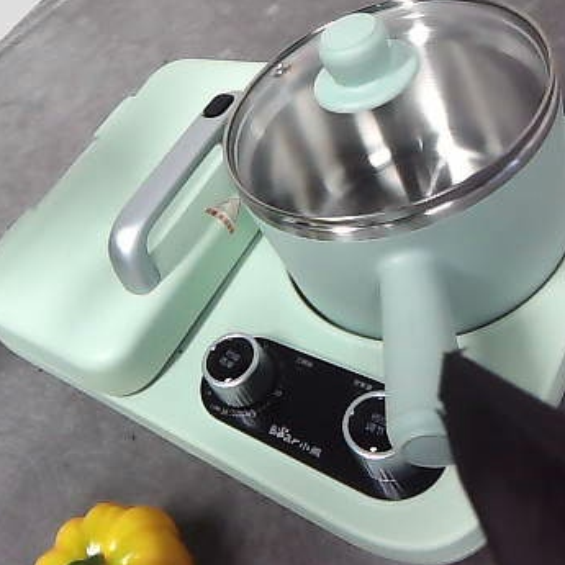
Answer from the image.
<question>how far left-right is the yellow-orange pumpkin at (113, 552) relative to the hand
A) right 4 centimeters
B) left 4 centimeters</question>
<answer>B)</answer>
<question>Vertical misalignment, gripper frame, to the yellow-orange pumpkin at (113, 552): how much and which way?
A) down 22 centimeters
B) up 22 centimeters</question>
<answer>A)</answer>
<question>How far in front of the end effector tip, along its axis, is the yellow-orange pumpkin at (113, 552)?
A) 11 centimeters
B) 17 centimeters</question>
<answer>B)</answer>
